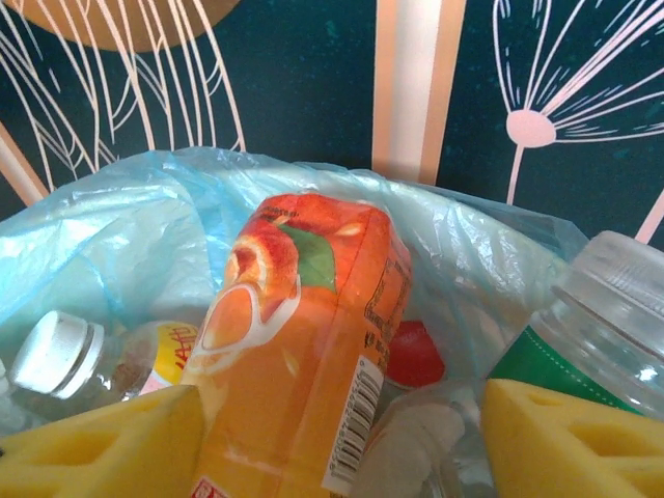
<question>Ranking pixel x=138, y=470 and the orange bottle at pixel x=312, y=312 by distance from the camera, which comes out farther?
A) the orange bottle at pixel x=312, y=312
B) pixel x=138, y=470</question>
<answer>A) the orange bottle at pixel x=312, y=312</answer>
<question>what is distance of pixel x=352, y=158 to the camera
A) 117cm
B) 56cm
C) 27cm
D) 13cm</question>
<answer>C) 27cm</answer>
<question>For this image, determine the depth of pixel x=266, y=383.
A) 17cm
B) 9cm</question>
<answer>B) 9cm</answer>
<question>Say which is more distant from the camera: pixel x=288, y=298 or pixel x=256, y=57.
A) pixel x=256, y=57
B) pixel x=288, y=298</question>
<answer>A) pixel x=256, y=57</answer>
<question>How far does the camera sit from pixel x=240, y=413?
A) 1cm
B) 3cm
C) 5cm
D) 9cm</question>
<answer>D) 9cm</answer>
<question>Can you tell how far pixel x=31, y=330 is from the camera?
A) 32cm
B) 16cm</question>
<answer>B) 16cm</answer>
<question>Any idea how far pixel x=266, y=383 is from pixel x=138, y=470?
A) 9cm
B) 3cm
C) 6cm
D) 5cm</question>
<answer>B) 3cm</answer>
